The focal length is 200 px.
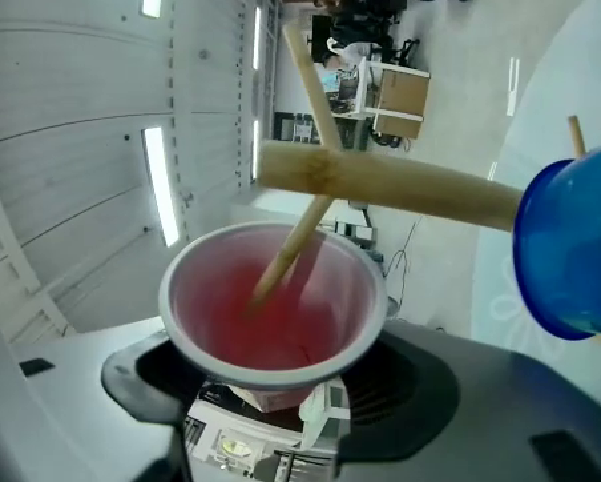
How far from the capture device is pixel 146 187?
179.8 centimetres

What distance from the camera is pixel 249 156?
4261 millimetres

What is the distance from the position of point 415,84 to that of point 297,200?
10.217 feet

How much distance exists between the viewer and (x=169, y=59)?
1.423 metres

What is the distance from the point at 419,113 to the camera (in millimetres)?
1864

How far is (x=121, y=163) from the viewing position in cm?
138.7

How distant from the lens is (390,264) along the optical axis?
2.605 m

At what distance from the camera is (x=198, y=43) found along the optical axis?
1.724 m

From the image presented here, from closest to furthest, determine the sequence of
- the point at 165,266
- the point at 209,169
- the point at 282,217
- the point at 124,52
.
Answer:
the point at 124,52 → the point at 165,266 → the point at 209,169 → the point at 282,217

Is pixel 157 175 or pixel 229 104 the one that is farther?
pixel 229 104

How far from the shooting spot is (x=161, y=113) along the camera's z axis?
1655 mm

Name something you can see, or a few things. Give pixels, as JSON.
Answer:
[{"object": "red cup", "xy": [269, 313]}]

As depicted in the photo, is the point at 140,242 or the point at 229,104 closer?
the point at 140,242

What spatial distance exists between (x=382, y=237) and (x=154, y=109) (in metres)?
3.508

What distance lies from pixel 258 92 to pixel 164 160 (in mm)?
3608

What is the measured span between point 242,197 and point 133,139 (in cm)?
280.3

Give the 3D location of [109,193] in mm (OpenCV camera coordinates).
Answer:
(-1772, -391, 1349)

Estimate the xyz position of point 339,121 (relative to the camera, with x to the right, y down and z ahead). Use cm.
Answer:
(119.4, -333.0, 509.5)
